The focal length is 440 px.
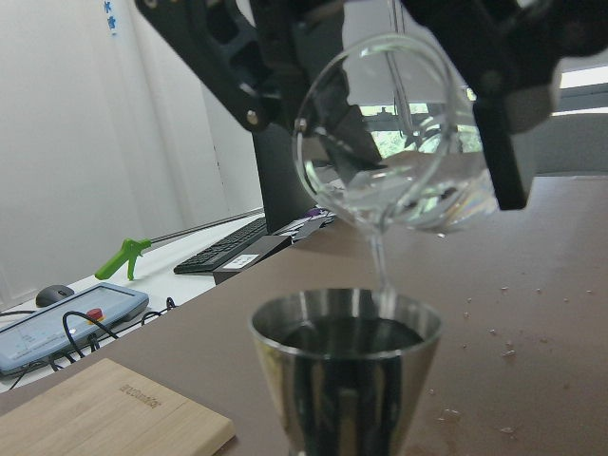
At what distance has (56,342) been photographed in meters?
0.824

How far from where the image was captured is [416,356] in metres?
0.099

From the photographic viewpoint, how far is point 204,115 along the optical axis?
2.273 metres

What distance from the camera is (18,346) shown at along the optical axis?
83.7 cm

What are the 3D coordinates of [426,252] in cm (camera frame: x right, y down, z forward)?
(20.9, 3.7, 76.0)

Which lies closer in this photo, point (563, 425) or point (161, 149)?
point (563, 425)

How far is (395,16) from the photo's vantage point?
119.7 centimetres

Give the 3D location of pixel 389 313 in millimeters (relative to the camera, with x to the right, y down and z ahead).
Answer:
(24, 23, 125)

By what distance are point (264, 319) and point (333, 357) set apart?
0.083ft

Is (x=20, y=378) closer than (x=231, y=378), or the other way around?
(x=231, y=378)

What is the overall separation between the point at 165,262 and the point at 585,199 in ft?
3.451

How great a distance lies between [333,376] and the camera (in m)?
0.096

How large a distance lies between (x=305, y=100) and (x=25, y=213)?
2.541 metres

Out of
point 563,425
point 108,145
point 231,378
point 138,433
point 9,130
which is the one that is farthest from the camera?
point 108,145

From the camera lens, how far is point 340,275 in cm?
72.7

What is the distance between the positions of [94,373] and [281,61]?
0.502 meters

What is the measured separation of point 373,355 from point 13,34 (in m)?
2.722

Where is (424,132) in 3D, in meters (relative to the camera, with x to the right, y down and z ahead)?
(0.035, -0.028, 0.128)

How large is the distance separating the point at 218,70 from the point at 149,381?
42.4cm

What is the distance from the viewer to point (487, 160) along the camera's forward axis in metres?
0.131

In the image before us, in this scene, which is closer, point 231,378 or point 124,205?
point 231,378

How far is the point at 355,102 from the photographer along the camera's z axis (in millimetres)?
133

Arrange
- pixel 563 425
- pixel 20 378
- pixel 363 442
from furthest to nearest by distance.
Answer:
pixel 20 378 → pixel 563 425 → pixel 363 442
